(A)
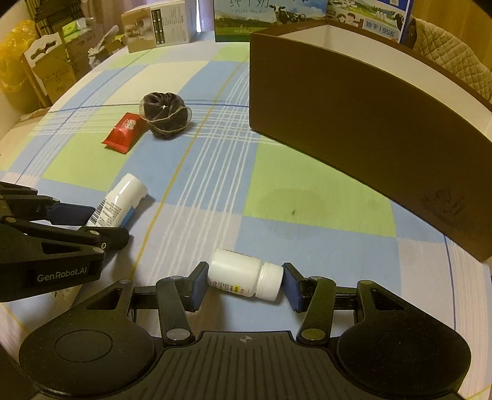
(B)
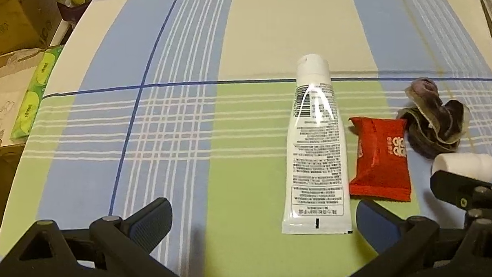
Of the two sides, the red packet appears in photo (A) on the left.
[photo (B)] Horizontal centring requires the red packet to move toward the left.
